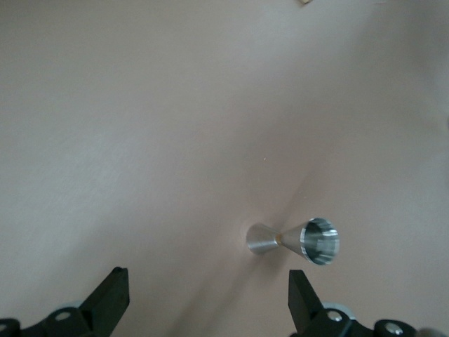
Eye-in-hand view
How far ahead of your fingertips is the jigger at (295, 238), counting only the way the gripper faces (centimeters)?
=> 11.9 cm from the fingertips.
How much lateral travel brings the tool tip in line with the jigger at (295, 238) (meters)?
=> Roughly 0.081 m right for the jigger at (295, 238).
